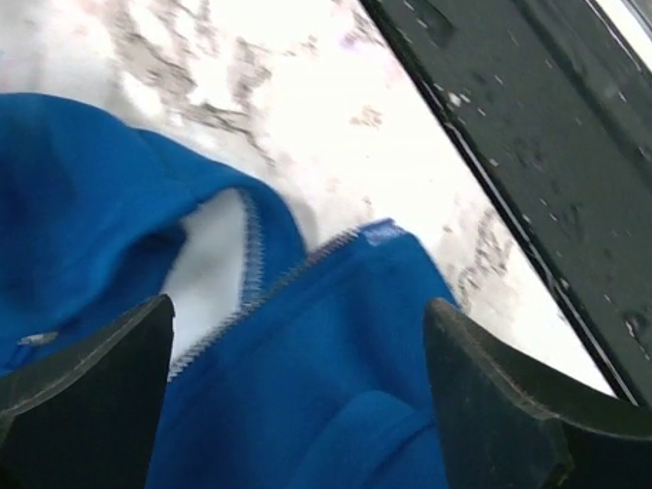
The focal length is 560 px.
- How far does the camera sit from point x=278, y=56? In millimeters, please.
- 217 mm
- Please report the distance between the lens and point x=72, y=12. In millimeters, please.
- 242 mm
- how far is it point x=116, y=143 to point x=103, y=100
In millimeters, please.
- 56 mm
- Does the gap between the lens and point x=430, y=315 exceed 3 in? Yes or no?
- yes
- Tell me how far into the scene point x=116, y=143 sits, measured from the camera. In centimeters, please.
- 18.9 cm
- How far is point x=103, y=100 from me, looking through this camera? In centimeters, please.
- 23.3 cm
